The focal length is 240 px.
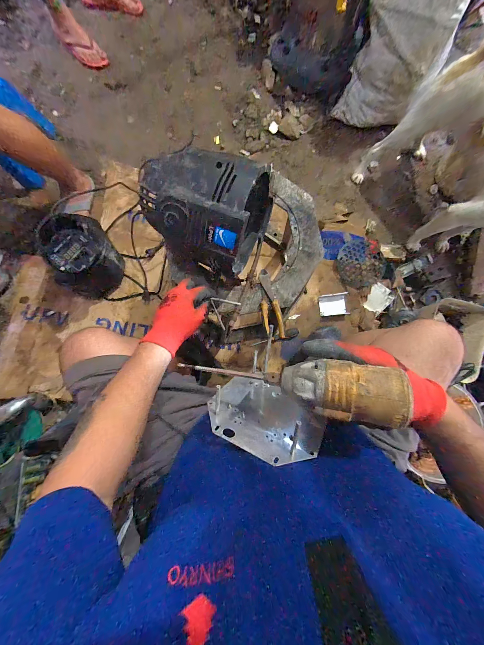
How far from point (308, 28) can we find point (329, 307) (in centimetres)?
115.5

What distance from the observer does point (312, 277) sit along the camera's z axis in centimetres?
97.0

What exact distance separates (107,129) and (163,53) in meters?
0.47

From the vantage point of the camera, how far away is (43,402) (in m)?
0.81

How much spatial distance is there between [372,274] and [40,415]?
51.10 inches

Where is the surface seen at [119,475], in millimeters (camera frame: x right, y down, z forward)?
(-161, 201, 311)

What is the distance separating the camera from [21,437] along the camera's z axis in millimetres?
760

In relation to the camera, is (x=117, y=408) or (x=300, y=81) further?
(x=300, y=81)

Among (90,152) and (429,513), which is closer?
(429,513)

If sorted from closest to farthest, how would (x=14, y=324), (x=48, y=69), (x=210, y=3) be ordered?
(x=14, y=324), (x=48, y=69), (x=210, y=3)

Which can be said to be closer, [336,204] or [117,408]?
[117,408]

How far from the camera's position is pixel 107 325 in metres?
0.87

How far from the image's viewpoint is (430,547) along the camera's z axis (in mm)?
331

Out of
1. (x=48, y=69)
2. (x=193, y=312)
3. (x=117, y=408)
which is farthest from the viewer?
(x=48, y=69)

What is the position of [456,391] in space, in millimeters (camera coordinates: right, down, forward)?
(668, 216, 737)

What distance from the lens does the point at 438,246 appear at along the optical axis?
3.244ft

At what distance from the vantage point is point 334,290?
3.149 feet

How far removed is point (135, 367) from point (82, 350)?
0.12 metres

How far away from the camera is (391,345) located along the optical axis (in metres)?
0.49

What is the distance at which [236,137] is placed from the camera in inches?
41.52

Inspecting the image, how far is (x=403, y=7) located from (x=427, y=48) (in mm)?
136

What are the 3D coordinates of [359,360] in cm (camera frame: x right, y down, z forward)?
(12.6, 4.1, 25.5)

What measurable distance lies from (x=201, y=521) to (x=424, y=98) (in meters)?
1.25
